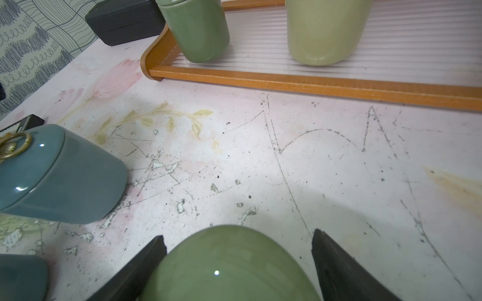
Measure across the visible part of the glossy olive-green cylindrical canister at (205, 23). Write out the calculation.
Physical span ≈ 7.1 cm
Edge pixels: (172, 33), (225, 18)
Span in pixels = √((225 - 172)² + (33 - 18)²) = 55 px
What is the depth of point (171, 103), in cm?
25.1
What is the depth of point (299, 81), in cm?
17.4
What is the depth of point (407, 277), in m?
0.107
